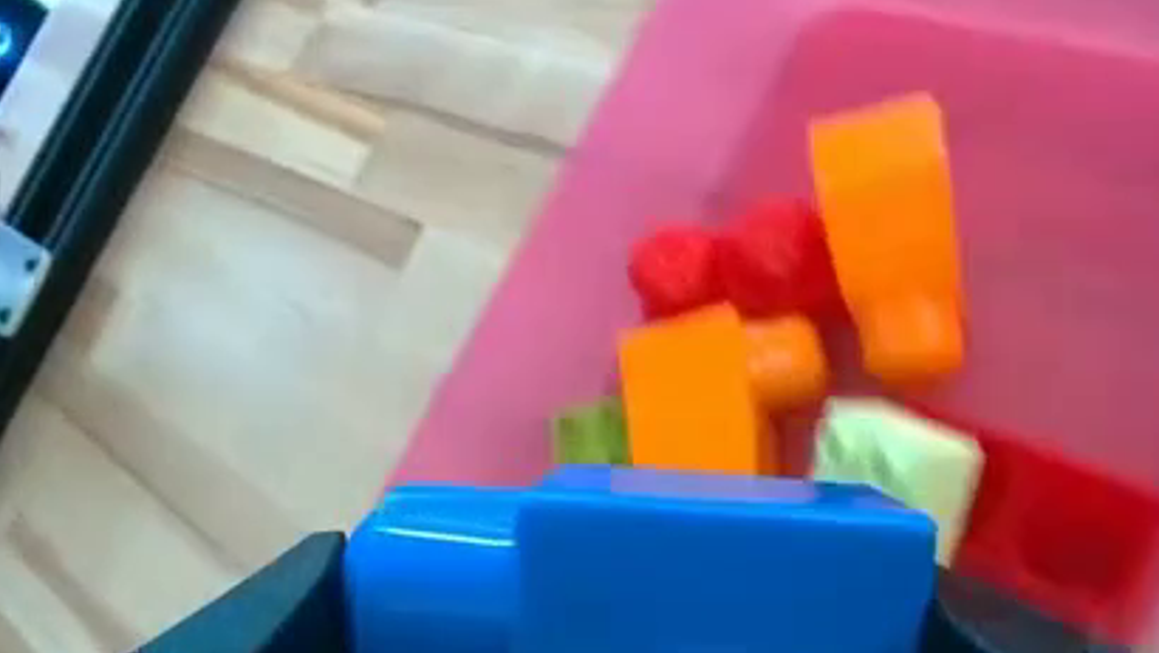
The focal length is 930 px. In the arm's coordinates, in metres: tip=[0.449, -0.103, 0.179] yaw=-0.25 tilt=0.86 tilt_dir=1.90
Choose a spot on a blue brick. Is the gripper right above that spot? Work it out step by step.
Blue brick: pixel (662, 640)
Spot straight below the gripper: (606, 585)
Offset right in the image ≈ 0.013 m
Offset up in the image ≈ -0.008 m
Image right, in the arm's axes = (cos(yaw), sin(yaw)) = (cos(-0.25), sin(-0.25)) = (0.969, -0.247)
Image up, in the arm's axes = (-sin(yaw), cos(yaw)) = (0.247, 0.969)
Move = offset right * image right + offset up * image up = 0.013 * (0.969, -0.247) + (-0.008) * (0.247, 0.969) = (0.011, -0.011) m
Target = tip + move = (0.449, -0.103) + (0.011, -0.011) = (0.460, -0.114) m
Length of the move = sqrt(0.011^2 + (-0.011)^2) = 0.016 m
Lined up (within 0.02 m)? 0.016 < 0.02, so yes
